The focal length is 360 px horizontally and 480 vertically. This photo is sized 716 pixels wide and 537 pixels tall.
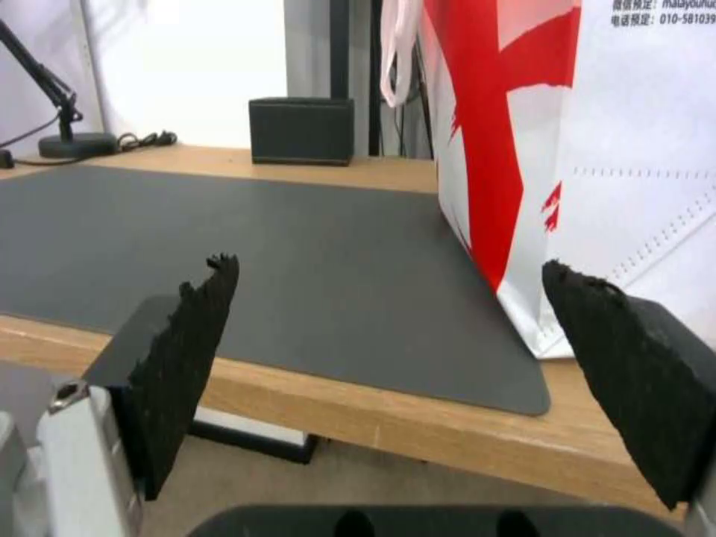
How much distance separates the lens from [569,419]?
21.1 centimetres

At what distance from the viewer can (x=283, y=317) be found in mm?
294

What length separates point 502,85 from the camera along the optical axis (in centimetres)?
23.2

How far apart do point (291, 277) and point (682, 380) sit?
0.992 ft

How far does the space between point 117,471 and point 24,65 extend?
105.2 cm

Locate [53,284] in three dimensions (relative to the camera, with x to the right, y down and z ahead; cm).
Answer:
(-28.7, 0.8, 33.8)

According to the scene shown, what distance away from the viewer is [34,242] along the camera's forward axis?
41.0 centimetres

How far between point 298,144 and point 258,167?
0.284 feet

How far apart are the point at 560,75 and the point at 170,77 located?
3.186 feet

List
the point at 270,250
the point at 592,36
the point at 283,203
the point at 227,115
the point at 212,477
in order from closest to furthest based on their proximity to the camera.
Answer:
the point at 592,36 → the point at 270,250 → the point at 283,203 → the point at 227,115 → the point at 212,477

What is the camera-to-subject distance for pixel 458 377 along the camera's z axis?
239 millimetres

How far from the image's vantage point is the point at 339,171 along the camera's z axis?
70.1cm

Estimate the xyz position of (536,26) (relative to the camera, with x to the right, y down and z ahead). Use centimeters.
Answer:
(10.1, -10.7, 21.0)

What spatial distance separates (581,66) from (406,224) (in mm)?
276

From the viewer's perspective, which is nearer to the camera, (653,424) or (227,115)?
(653,424)

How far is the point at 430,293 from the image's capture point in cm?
32.7

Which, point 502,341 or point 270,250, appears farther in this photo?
point 270,250

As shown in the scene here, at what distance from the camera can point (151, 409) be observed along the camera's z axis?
75 mm

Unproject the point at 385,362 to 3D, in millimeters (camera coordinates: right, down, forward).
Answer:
(17, 46, 250)

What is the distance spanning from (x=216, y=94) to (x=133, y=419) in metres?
0.953

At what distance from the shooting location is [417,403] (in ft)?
0.729

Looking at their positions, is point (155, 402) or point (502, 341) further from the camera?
point (502, 341)

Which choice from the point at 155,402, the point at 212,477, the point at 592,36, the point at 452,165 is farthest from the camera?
the point at 212,477
